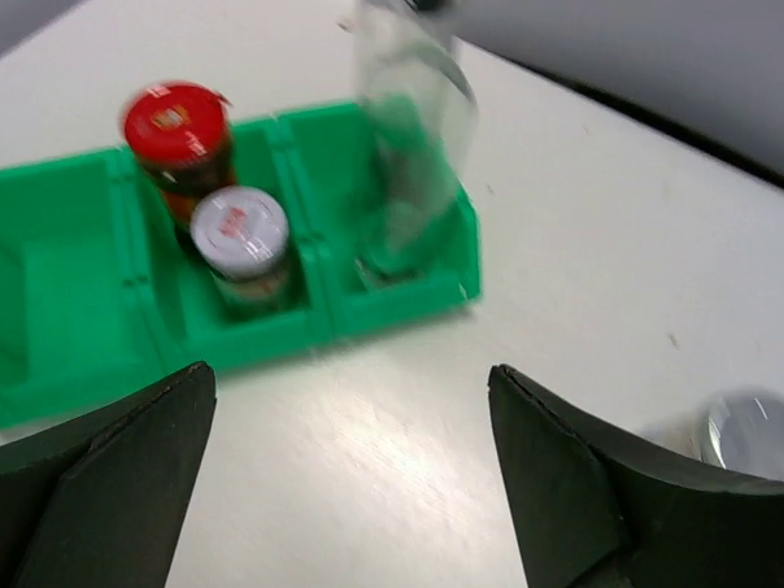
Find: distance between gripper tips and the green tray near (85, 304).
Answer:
13.7 inches.
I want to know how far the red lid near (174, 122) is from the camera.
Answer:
Somewhere near 12.4 inches.
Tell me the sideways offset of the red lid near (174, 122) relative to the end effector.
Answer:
It's 4.7 inches left.
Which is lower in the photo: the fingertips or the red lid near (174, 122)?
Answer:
The fingertips are lower in the photo.
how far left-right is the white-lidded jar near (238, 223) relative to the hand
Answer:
3.3 inches left, roughly.
